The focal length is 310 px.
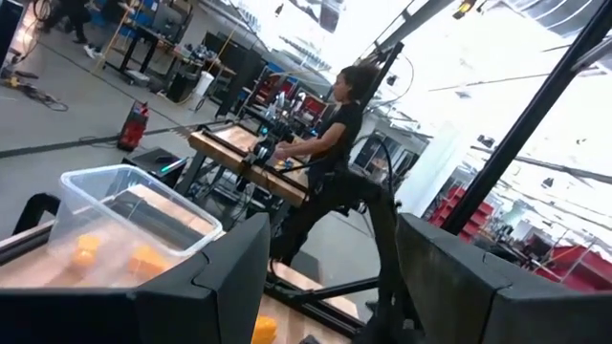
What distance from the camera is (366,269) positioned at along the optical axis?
370.4 centimetres

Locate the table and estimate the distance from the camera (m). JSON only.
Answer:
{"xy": [251, 171], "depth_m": 1.809}

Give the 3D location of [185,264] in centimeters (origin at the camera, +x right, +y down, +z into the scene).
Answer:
(-2.7, 2.0, 6.8)

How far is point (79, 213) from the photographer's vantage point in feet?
1.650

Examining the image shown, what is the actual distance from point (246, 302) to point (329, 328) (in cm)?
81.3

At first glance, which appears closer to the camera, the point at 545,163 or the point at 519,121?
the point at 519,121

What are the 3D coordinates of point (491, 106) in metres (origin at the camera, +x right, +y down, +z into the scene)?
(2.726, -1.014, 4.578)

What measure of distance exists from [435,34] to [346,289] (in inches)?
165.65

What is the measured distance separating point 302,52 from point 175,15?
6.850ft

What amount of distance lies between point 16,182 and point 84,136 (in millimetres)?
1085

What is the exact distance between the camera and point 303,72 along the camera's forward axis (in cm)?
516.1

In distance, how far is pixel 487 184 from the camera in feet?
2.316

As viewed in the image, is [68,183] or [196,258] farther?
[68,183]

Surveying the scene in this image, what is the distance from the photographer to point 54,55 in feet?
14.727

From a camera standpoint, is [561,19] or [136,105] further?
[136,105]

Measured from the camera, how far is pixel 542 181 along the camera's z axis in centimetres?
441.9

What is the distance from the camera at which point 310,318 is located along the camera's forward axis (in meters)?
0.789

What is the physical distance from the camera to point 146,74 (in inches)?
204.67
